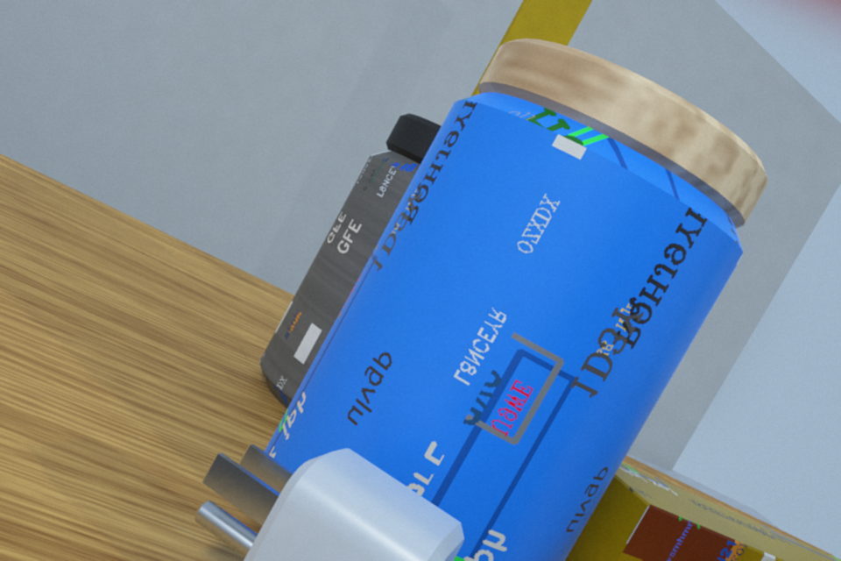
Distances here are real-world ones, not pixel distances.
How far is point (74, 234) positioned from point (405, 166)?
0.17 meters

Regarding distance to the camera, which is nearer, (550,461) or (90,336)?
(550,461)

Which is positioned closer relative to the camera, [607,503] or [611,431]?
[611,431]

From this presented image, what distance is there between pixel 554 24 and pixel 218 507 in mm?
2545

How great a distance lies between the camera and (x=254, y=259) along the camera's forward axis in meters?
3.78

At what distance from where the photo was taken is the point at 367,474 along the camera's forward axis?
0.498ft

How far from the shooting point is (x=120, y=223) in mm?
445

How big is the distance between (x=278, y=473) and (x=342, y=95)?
12.053ft

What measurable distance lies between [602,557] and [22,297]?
20.8 cm

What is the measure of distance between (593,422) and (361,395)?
53 mm

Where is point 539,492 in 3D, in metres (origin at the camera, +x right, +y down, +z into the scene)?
(0.027, 0.048, 0.184)

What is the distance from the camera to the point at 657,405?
530.1 cm

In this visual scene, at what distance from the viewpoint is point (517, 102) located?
189 millimetres

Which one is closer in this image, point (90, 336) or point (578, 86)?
point (578, 86)

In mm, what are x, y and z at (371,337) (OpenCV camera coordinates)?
(-12, 13, 192)

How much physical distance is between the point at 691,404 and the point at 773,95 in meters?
2.03

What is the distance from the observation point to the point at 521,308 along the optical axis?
0.18 meters

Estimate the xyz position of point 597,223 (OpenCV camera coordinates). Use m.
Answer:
(0.038, -0.012, 0.175)

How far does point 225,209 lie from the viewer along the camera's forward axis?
364.4 cm

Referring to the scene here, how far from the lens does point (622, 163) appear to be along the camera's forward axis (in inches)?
6.89

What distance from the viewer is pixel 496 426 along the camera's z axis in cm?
17.9

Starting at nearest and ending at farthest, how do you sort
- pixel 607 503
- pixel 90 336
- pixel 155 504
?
pixel 155 504
pixel 90 336
pixel 607 503

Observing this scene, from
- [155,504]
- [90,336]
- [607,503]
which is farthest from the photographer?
[607,503]
